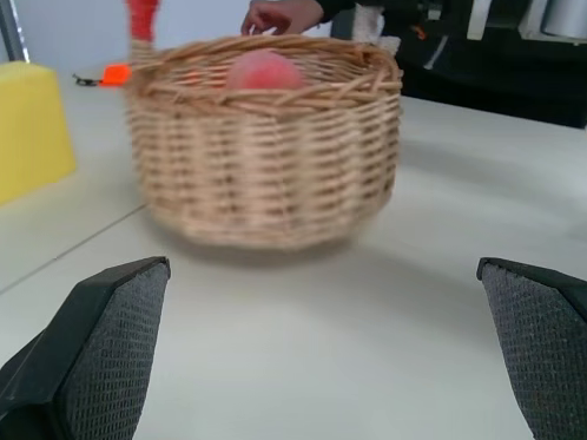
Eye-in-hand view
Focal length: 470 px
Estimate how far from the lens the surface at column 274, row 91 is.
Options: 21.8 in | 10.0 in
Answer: 10.0 in
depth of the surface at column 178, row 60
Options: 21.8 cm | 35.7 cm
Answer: 35.7 cm
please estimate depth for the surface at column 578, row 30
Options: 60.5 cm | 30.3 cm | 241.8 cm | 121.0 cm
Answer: 30.3 cm
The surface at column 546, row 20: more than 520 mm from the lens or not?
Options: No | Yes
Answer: No
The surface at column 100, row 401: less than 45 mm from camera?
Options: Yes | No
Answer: No
